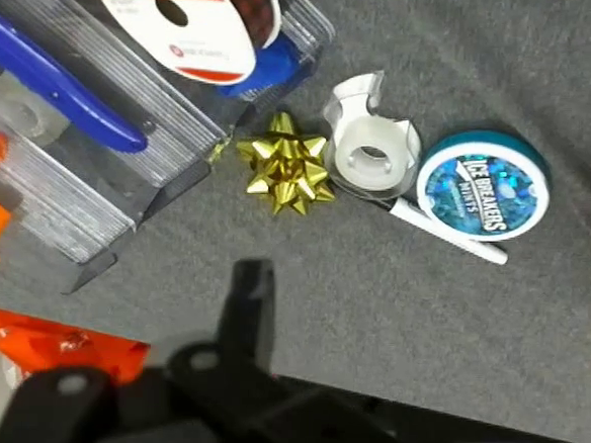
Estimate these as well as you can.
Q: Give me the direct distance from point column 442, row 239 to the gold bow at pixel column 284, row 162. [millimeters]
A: Approximately 117 mm.
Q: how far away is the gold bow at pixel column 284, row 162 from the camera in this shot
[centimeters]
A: Approximately 46 cm.
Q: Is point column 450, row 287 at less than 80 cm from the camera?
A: Yep.
